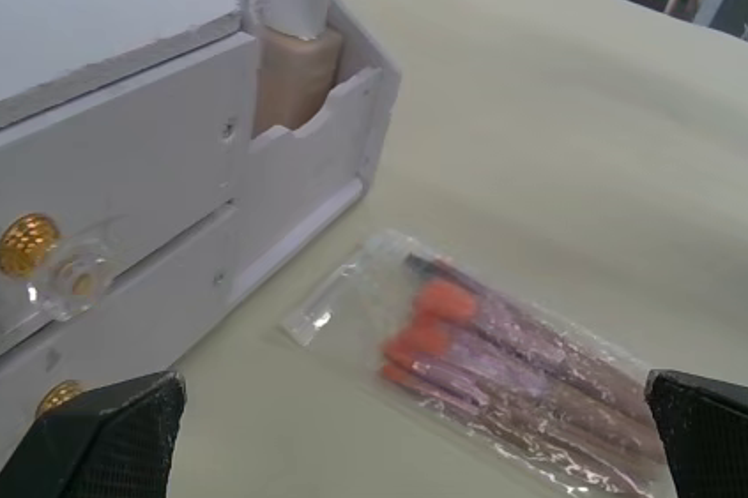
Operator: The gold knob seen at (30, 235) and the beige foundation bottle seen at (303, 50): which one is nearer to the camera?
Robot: the gold knob
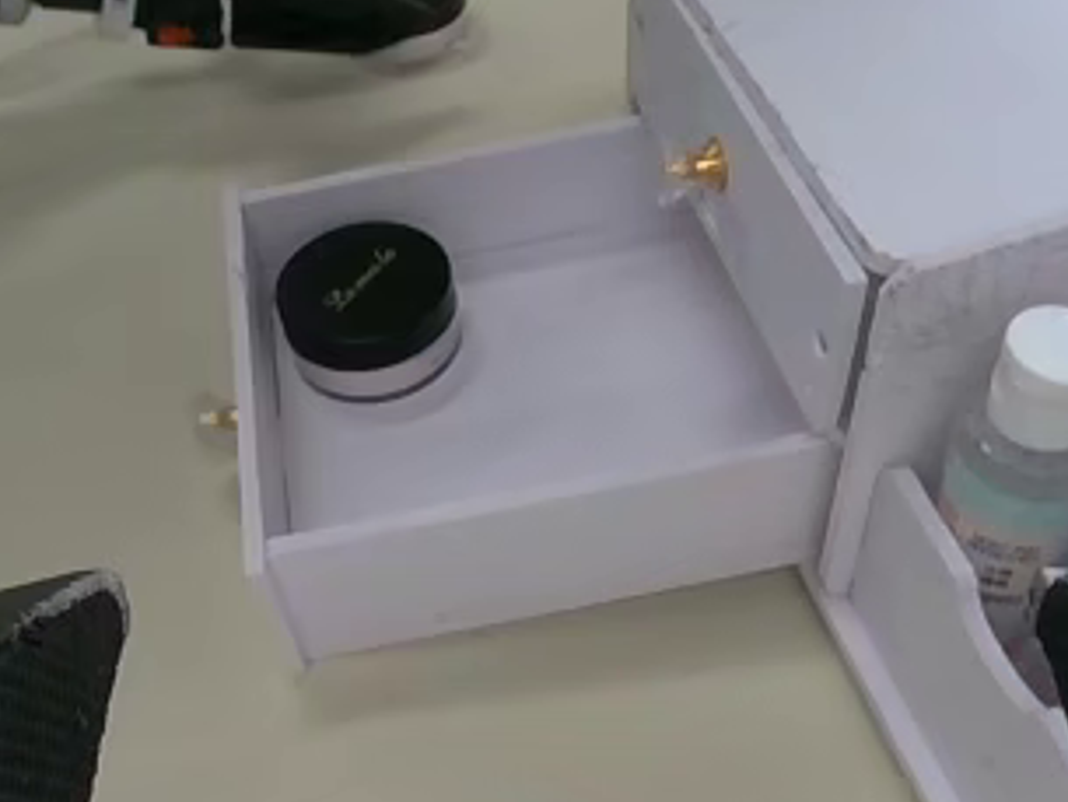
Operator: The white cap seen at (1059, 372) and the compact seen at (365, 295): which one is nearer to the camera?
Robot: the white cap
